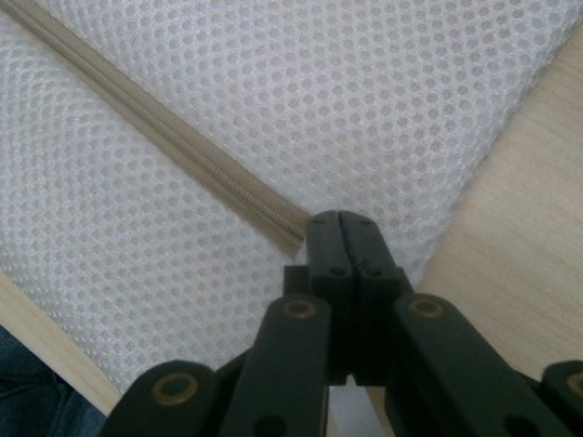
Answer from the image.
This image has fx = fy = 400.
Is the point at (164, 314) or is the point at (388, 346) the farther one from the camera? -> the point at (164, 314)
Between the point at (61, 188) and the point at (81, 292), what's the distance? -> 1.3 inches
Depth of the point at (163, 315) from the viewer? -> 4.4 inches
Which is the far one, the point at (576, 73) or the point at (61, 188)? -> the point at (61, 188)
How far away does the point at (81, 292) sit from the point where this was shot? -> 4.8 inches
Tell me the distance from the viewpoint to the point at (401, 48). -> 4.3 inches
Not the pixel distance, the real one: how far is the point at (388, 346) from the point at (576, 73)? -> 3.5 inches
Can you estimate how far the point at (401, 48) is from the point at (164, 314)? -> 3.9 inches
